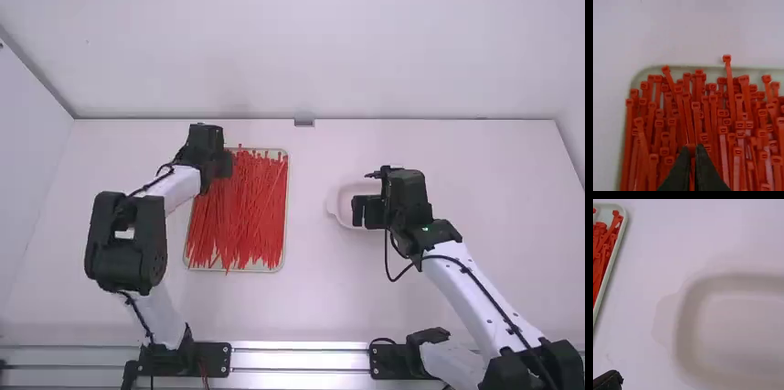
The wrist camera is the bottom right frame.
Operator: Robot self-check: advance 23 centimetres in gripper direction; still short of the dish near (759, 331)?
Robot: No
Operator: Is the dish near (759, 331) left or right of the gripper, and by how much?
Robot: Right: 5.5 centimetres
